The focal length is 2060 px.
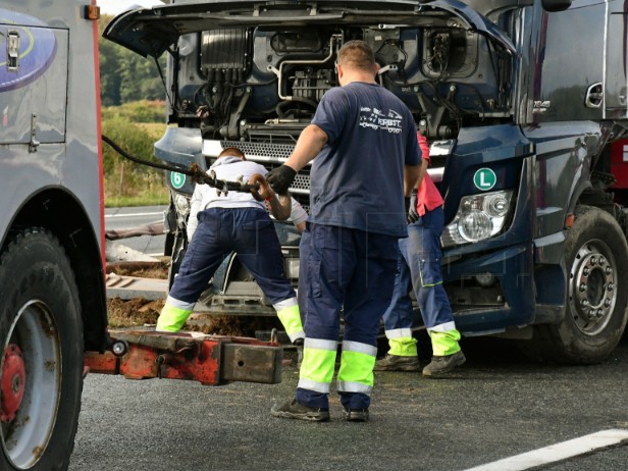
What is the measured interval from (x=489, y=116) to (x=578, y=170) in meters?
1.02

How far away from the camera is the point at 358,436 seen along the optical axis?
979cm

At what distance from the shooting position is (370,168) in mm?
10385

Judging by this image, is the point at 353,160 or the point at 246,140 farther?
the point at 246,140

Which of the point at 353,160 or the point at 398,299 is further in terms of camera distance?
the point at 398,299

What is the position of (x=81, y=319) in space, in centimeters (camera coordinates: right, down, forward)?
(-86, 31, 762)

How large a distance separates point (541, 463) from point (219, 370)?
1.46 meters

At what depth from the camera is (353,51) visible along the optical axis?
34.8ft

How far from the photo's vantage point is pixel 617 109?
13428 millimetres

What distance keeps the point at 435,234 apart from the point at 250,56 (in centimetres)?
171

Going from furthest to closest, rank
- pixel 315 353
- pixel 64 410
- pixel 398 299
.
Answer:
pixel 398 299 → pixel 315 353 → pixel 64 410

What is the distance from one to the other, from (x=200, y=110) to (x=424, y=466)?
4458mm

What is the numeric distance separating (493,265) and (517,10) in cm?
149

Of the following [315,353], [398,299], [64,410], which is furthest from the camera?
[398,299]

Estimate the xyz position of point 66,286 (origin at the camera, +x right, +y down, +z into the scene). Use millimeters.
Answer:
(-885, 184, 7371)

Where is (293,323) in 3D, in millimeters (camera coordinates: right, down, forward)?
(-118, 499, 11658)

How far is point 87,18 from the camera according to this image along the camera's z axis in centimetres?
740

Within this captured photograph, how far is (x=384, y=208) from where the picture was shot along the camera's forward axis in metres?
10.4

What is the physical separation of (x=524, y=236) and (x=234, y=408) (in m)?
2.33

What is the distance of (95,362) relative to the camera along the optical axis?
351 inches

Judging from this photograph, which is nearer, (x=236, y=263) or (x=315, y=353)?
(x=315, y=353)

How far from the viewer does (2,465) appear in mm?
6729

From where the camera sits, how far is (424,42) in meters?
12.1
